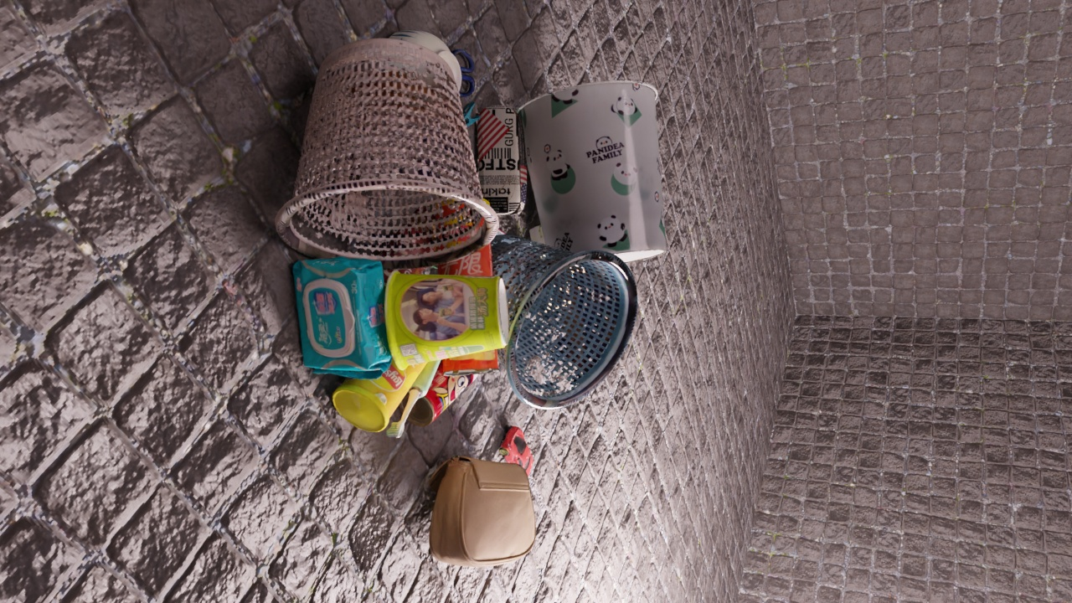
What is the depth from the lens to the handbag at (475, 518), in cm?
109.0
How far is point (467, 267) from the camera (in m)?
0.91
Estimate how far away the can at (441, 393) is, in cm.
103.5
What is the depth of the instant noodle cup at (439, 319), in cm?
85.8
